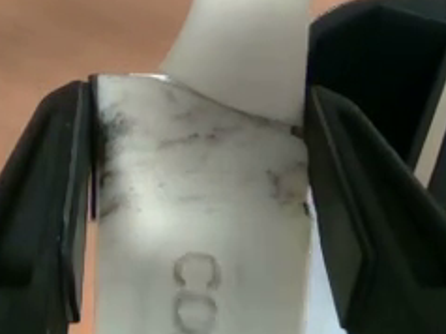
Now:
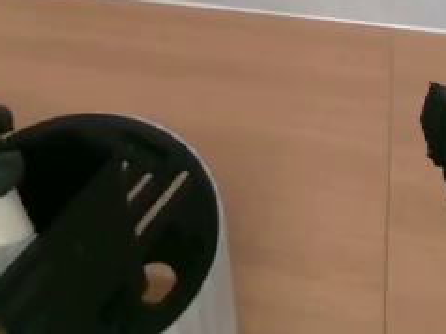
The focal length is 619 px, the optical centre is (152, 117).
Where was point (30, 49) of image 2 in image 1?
out of view
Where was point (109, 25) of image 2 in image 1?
out of view
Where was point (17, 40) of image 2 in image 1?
out of view
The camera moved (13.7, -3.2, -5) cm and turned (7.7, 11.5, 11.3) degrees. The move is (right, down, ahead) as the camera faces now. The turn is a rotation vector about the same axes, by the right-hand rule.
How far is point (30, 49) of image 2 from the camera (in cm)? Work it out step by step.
Same point in image 1: out of view, so can't triangulate
Depth ≈ 79.4 cm
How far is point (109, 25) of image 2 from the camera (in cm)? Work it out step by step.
Same point in image 1: out of view, so can't triangulate
Depth ≈ 80.2 cm
